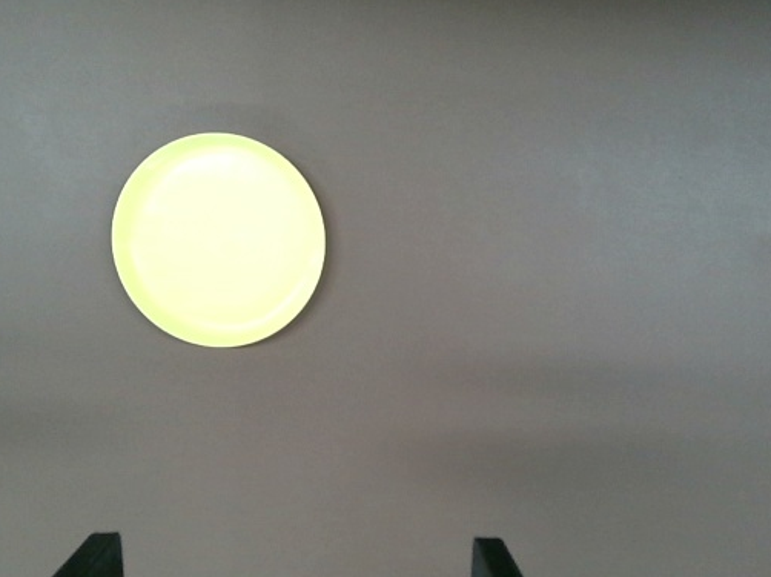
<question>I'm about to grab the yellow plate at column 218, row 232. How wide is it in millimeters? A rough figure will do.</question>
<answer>185</answer>
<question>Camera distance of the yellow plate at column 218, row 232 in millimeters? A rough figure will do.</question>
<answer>528</answer>
